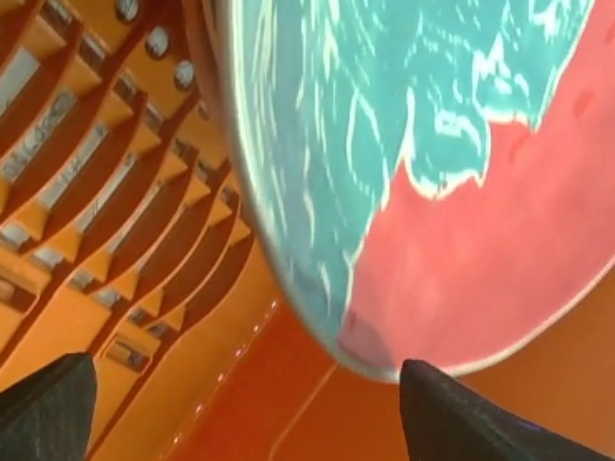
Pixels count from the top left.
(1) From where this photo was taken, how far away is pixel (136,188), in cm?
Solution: The depth is 21.9 centimetres.
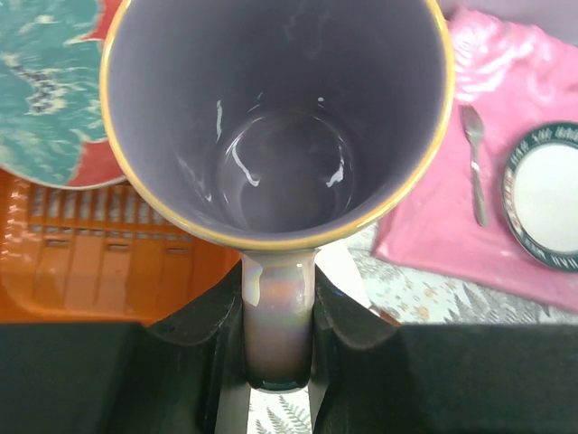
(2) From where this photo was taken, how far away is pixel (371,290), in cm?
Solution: The depth is 43.5 centimetres.
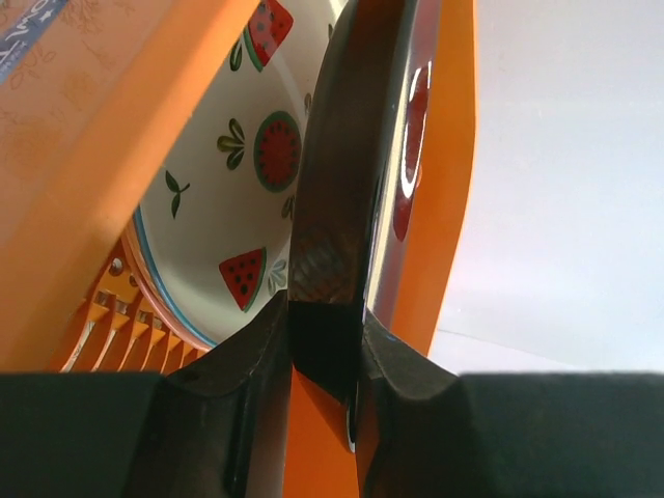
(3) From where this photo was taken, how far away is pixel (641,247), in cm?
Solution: The depth is 48.1 centimetres.
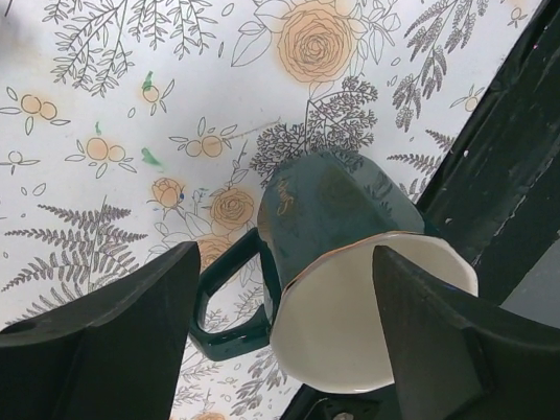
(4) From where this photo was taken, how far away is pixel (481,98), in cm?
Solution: The depth is 24.0 centimetres.
